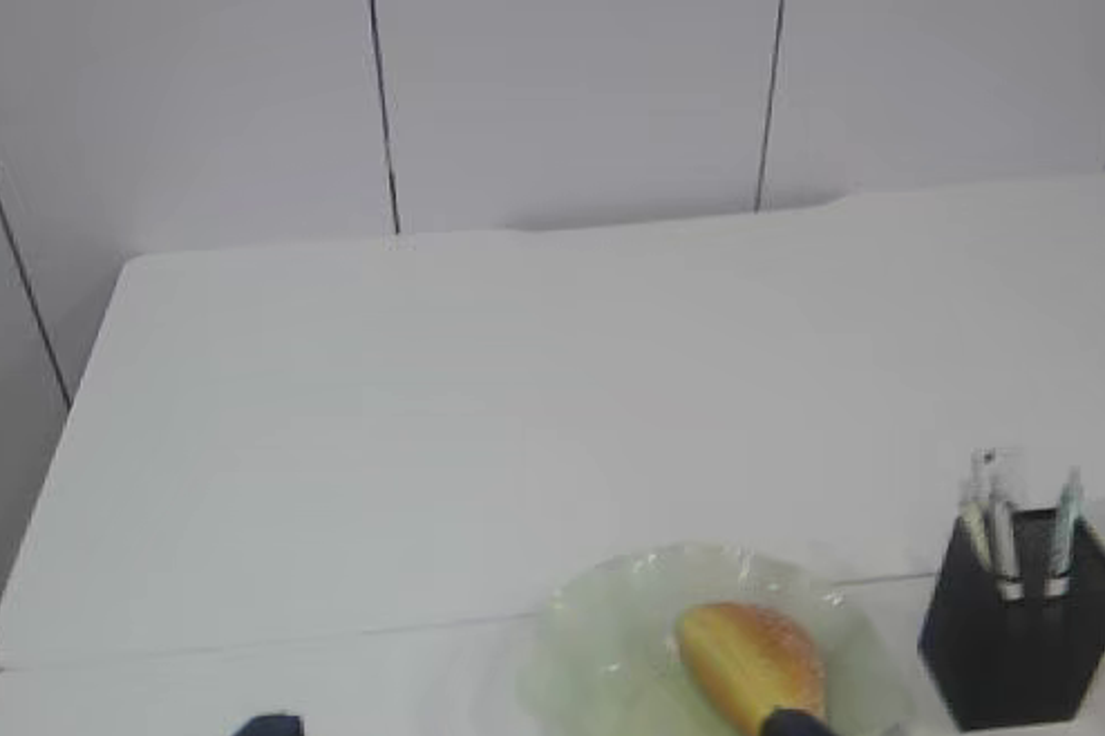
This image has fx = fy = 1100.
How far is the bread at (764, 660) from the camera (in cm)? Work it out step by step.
Real size ≈ 7.1 cm
Edge pixels: (698, 685), (812, 643)
Apparent size = √((812 − 698)² + (685 − 643)²) = 121 px
Depth = focal length × real size ÷ apparent size = 1100 × 7.1 ÷ 121 = 64.5 cm
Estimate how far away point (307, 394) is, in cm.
96.9
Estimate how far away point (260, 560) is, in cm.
80.6
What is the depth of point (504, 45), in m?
1.072
